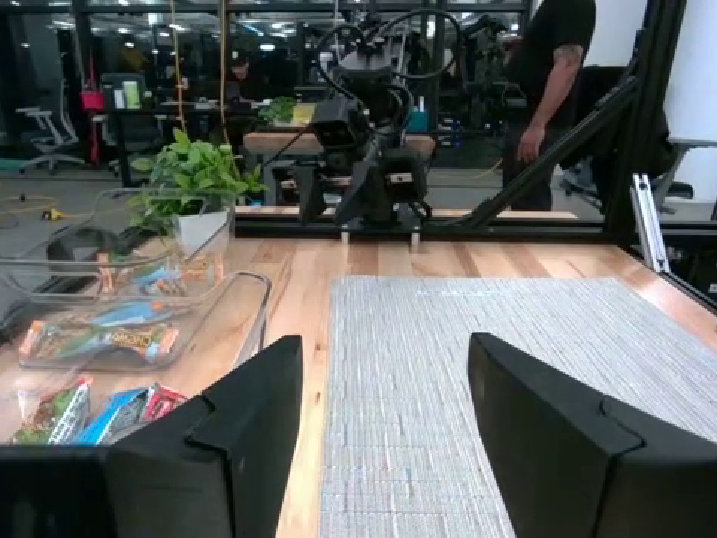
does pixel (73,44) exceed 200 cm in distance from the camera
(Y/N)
Y
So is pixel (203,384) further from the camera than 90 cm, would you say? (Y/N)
N
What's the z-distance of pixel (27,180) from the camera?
Somewhere near 485.6 cm.
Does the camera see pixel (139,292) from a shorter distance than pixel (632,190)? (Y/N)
Y
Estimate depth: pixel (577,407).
7.1 cm, roughly.
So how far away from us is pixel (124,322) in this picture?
About 44.4 cm from the camera.
